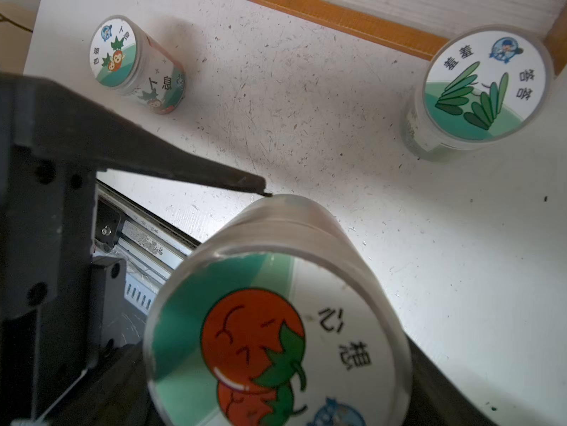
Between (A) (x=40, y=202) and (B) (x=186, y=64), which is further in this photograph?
(B) (x=186, y=64)

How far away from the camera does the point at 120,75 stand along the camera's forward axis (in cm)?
26.7

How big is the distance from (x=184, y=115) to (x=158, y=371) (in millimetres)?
354

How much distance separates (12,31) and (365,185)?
2.380 ft

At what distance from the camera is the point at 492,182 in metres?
0.26

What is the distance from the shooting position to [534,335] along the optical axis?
0.856ft

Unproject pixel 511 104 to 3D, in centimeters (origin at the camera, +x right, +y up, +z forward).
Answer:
(16.8, 7.5, 18.6)

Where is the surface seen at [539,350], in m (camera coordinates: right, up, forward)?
(0.257, -0.129, 0.261)

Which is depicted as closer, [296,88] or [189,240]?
[296,88]

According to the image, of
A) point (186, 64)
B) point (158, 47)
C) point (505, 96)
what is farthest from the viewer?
point (186, 64)

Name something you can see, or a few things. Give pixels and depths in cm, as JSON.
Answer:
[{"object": "tomato-lidded jar", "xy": [272, 332], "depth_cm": 5.9}]

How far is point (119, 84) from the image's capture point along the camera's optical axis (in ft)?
0.89

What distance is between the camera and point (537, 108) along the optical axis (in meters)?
0.18

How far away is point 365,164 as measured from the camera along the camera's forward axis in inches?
11.48

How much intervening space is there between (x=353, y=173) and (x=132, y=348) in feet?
0.89

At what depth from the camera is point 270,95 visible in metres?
0.32

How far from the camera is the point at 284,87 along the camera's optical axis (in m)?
0.31

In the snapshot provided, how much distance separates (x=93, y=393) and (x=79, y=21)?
57.6cm
